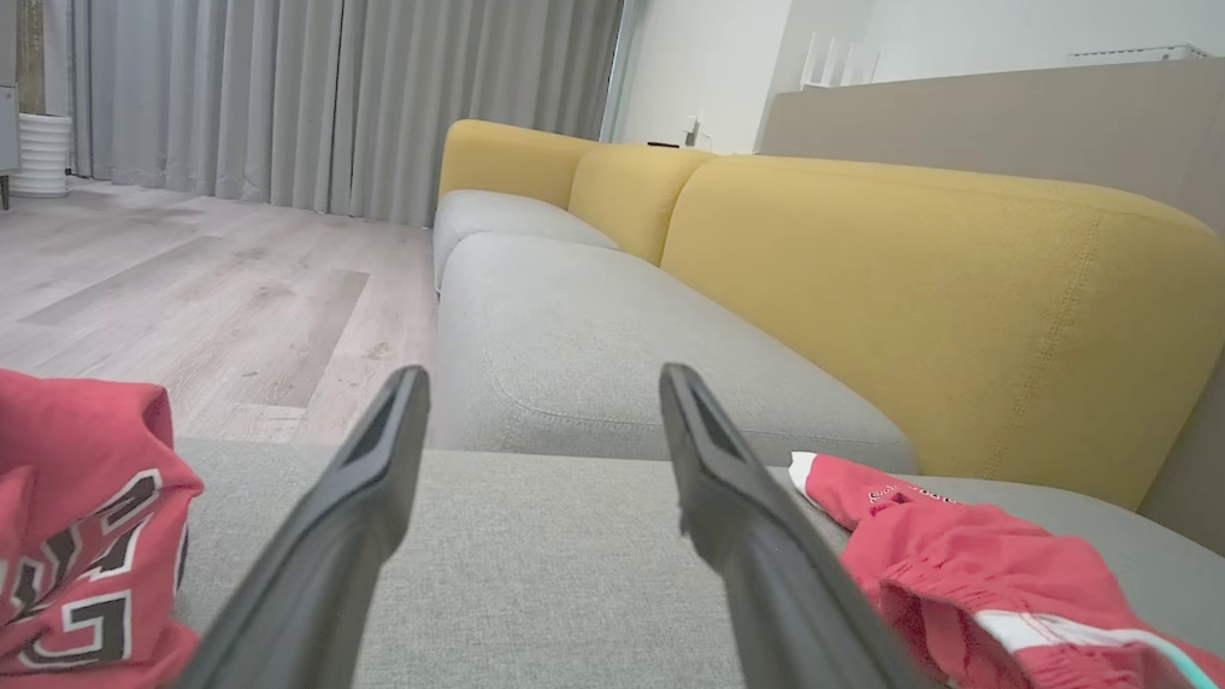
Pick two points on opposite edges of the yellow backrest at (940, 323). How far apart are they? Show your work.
Real size ≈ 41.0 cm
Edge pixels: (918, 454), (966, 174)
Size in pixels = √((966 − 918)² + (454 − 174)²) = 284 px
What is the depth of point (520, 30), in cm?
338.1
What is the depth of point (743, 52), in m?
2.008
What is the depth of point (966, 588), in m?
0.250
